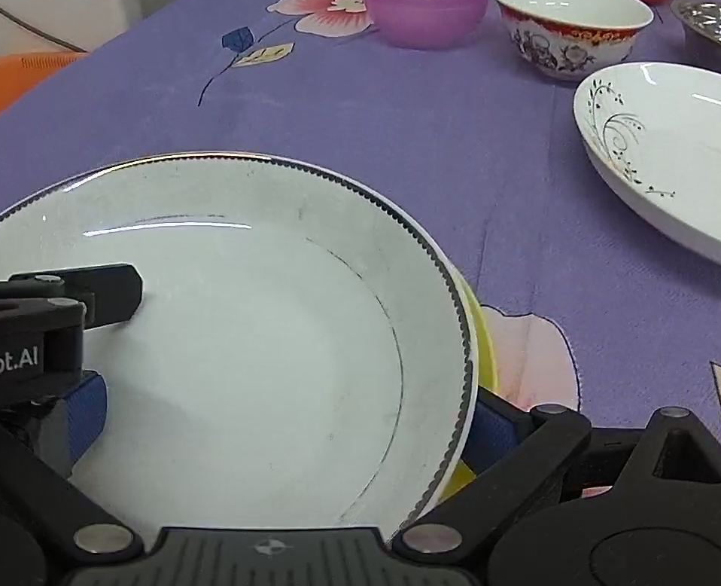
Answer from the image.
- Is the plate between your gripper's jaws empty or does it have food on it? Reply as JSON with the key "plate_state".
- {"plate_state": "empty"}
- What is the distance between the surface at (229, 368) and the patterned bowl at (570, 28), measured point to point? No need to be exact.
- Looks like 0.27 m.
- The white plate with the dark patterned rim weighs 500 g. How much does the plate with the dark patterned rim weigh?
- 500 g
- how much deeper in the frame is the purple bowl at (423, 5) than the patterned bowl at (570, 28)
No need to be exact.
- Close to 0.06 m.
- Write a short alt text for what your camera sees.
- A black gripper is positioned around a white plate with a dark patterned rim on a purple floral tablecloth.
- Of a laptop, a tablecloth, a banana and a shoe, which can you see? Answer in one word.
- Tablecloth
